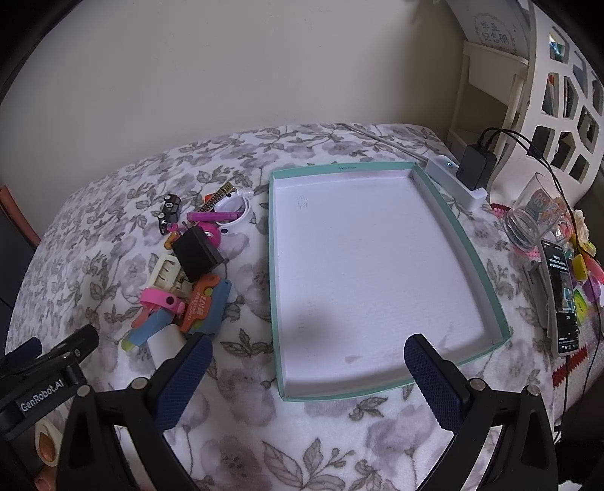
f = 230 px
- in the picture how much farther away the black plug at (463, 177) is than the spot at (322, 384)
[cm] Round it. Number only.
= 9
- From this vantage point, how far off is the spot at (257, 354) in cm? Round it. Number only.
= 21
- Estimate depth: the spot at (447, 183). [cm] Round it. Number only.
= 31
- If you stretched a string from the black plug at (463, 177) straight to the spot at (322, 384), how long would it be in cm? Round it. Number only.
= 34
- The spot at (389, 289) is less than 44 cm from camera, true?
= yes
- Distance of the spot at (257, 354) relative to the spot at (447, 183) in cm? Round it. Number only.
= 36
